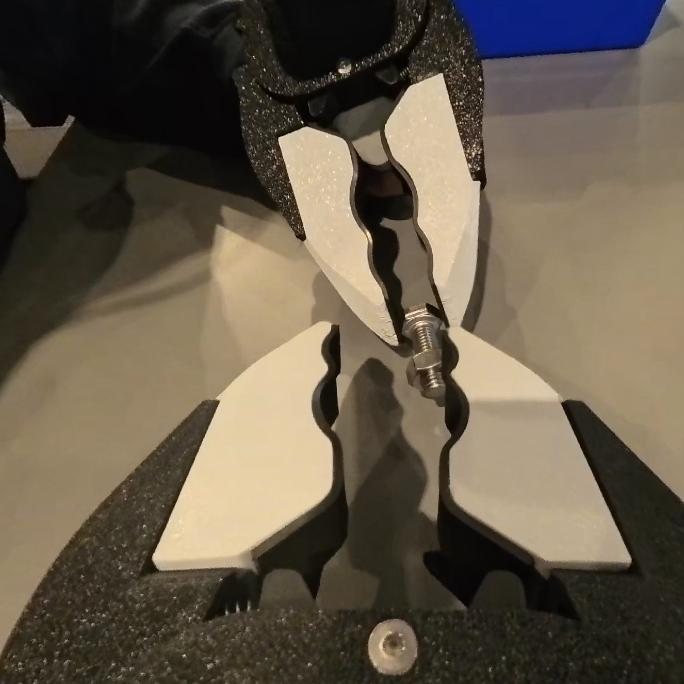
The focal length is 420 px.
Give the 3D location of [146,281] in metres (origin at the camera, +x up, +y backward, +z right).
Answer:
(0.031, -0.241, -0.102)

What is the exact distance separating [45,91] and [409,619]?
1.282 feet

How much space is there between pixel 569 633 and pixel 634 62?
1.348ft

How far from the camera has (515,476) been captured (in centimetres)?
7.0

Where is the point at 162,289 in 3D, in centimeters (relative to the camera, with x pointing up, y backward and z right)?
(2.7, -23.5, -9.2)

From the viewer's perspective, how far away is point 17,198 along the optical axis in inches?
11.18

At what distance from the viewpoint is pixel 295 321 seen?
0.687 ft

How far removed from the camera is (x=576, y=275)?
19.8 cm

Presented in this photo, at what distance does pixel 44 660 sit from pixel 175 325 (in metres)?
0.177

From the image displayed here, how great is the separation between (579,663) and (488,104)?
0.335 m

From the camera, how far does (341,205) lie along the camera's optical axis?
0.165 meters

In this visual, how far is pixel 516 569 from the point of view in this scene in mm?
59

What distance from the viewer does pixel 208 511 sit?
7.0 cm

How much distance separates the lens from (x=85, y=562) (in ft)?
0.213

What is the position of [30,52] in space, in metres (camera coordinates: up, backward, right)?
(0.173, -0.285, -0.183)

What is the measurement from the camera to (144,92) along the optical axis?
0.291 meters
